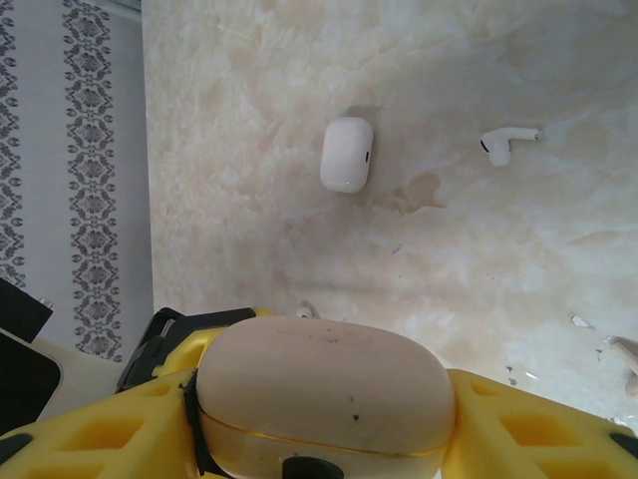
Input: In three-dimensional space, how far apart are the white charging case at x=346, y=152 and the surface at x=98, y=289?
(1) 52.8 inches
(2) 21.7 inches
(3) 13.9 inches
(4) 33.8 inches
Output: (2) 21.7 inches
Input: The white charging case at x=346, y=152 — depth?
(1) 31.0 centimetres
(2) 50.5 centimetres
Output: (1) 31.0 centimetres
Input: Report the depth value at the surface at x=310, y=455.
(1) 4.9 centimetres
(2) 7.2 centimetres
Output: (2) 7.2 centimetres
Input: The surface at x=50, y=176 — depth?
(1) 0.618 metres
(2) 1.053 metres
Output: (1) 0.618 metres
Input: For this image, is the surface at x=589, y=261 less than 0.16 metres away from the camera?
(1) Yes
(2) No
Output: (2) No
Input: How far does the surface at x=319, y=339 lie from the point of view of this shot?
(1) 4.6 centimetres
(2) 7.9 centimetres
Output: (2) 7.9 centimetres
